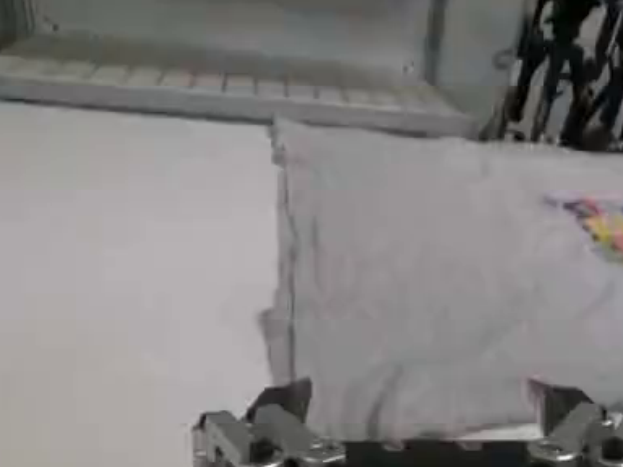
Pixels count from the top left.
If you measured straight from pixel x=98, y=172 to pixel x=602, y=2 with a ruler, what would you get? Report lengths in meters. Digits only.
1.039
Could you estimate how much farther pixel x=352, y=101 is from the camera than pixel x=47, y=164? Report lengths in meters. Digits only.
0.577
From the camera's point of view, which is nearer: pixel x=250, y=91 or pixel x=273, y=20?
pixel x=250, y=91
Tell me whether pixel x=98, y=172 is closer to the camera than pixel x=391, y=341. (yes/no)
no
